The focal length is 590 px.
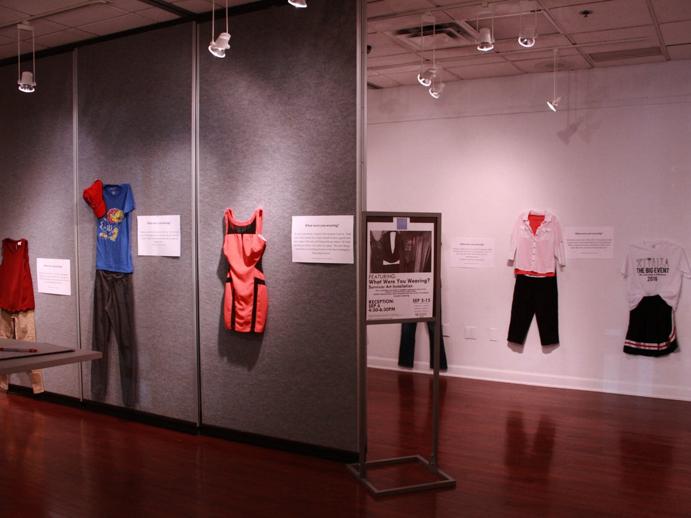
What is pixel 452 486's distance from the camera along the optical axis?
3.30 metres

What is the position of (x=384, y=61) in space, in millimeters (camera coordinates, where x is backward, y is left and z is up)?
(-5241, -346, 1753)

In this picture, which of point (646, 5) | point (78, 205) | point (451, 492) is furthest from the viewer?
point (78, 205)

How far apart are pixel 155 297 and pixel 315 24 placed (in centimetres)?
225

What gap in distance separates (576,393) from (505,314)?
0.96 metres

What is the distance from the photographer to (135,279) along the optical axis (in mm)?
4537

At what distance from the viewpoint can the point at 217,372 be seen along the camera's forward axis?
4130 mm

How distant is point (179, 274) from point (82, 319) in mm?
1164

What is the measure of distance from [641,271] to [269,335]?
3389mm

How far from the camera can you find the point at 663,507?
121 inches

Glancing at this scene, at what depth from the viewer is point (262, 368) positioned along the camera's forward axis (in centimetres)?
394

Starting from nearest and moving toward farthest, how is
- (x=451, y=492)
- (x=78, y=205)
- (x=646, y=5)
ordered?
(x=451, y=492) → (x=646, y=5) → (x=78, y=205)

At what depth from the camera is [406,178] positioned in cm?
620

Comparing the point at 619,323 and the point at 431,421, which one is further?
the point at 619,323

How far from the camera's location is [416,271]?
3376mm

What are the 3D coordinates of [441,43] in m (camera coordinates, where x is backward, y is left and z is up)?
(-4.70, -0.76, 1.71)

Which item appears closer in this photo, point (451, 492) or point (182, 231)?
point (451, 492)

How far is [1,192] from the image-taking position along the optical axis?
5333 mm

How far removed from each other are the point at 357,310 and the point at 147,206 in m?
1.92

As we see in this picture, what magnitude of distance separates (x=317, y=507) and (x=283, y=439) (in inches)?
34.6

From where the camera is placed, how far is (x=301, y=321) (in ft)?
12.4

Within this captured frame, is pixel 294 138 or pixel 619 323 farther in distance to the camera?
pixel 619 323

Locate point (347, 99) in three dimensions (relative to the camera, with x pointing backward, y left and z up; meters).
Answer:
(-3.58, -0.01, 0.96)
